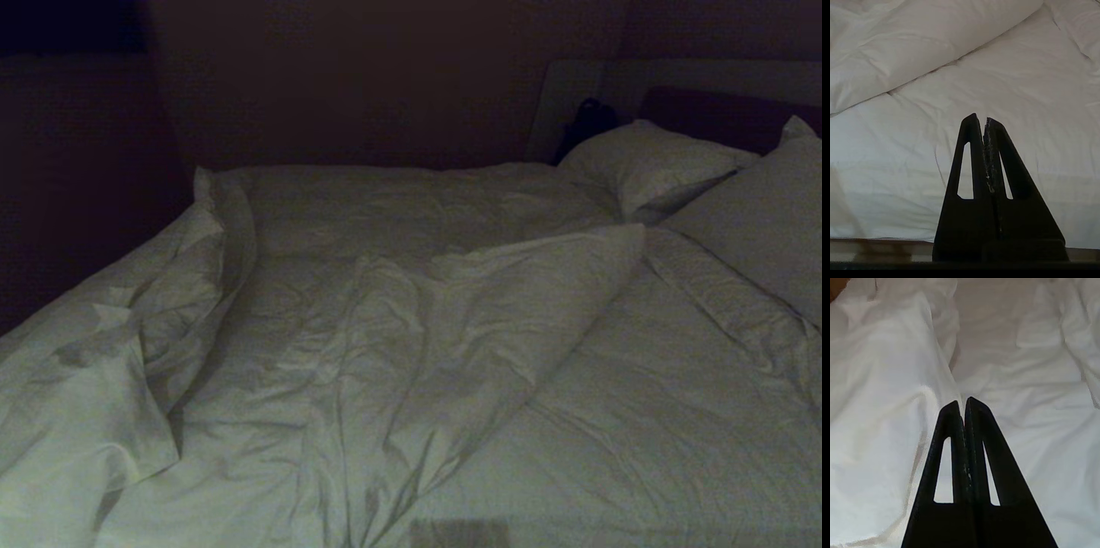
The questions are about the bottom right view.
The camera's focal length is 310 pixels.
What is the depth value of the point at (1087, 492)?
approx. 370 millimeters

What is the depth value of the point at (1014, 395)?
approx. 471 millimeters

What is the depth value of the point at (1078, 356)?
approx. 505 millimeters

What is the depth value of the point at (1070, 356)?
approx. 518 millimeters

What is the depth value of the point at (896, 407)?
approx. 366 millimeters

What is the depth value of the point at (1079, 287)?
approx. 609 millimeters

